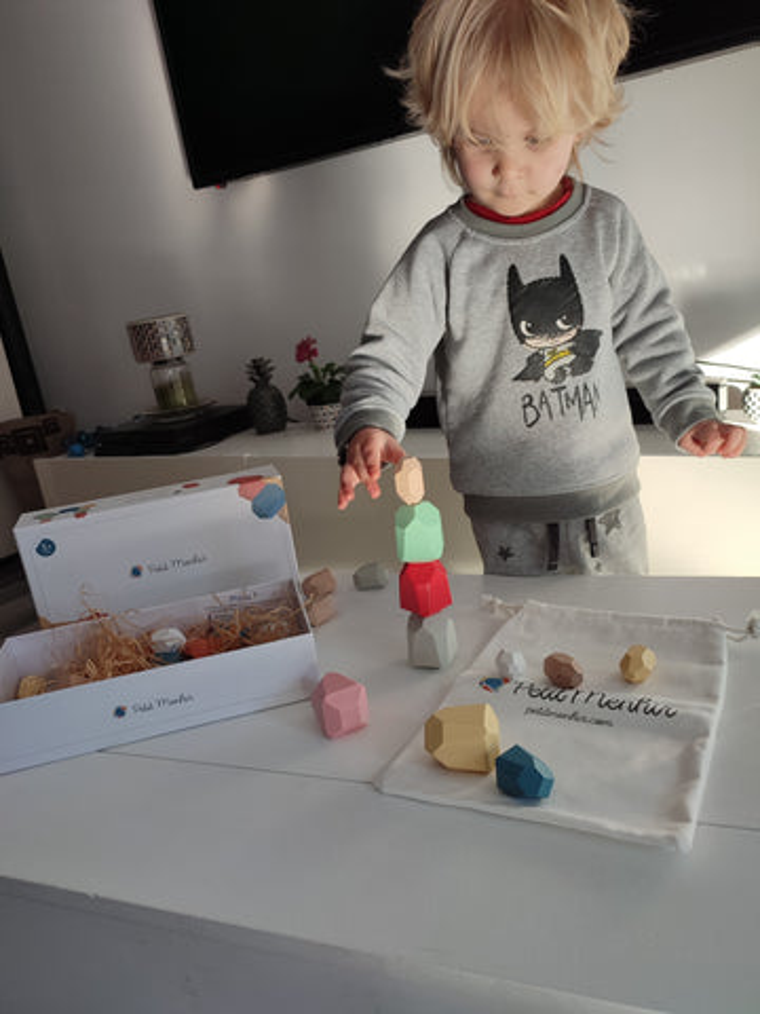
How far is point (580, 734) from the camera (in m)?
0.590
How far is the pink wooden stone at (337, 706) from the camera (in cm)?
63.2
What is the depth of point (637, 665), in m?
0.645
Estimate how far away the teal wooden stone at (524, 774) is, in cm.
52.1
